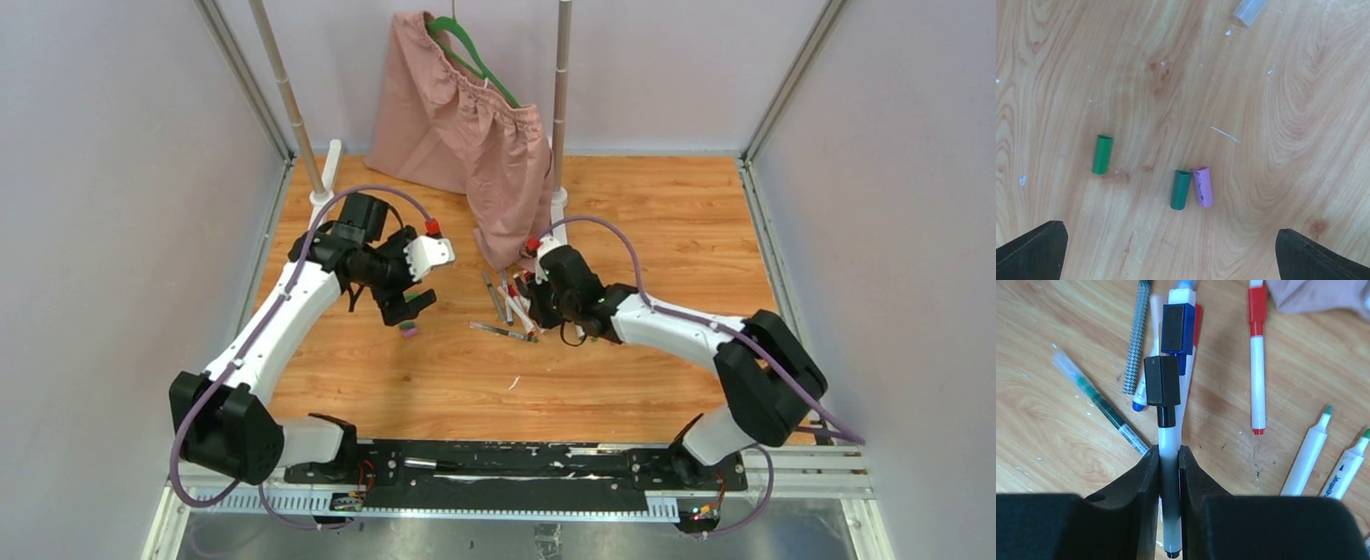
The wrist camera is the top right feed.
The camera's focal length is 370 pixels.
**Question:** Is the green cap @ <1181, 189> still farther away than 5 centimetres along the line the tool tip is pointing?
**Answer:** yes

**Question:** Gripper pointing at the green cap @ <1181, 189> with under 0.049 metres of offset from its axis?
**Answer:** no

